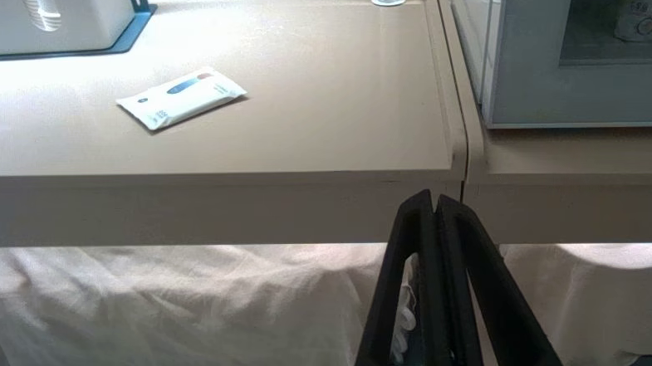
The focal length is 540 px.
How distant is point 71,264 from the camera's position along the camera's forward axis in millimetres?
917

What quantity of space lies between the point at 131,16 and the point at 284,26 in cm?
24.0

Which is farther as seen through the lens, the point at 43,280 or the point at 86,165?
the point at 43,280

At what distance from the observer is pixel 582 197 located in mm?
523

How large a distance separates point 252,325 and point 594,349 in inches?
21.20

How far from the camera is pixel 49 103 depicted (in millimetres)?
699

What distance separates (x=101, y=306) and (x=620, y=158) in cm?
77.0

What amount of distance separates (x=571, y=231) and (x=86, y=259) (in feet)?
2.454

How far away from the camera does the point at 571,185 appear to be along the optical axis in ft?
1.694

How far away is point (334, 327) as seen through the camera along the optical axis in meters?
0.818

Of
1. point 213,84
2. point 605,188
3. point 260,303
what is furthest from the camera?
point 260,303

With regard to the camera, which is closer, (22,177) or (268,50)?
(22,177)

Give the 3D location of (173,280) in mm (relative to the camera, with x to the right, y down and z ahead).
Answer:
(-238, 154, 871)

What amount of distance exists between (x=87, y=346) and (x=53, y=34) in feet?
1.563

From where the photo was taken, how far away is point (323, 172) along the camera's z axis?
1.761 feet

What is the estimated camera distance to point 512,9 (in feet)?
1.593

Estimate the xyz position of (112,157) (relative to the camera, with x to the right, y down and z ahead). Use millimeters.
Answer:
(-216, -24, 588)

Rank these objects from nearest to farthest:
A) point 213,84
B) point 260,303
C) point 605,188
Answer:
point 605,188, point 213,84, point 260,303

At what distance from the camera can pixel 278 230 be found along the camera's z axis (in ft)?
1.921

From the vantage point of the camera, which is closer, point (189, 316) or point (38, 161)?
point (38, 161)

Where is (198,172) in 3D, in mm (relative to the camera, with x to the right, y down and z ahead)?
(-123, -9, 552)

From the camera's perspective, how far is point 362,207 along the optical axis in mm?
559

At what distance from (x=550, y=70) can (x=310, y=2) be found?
1.716 ft
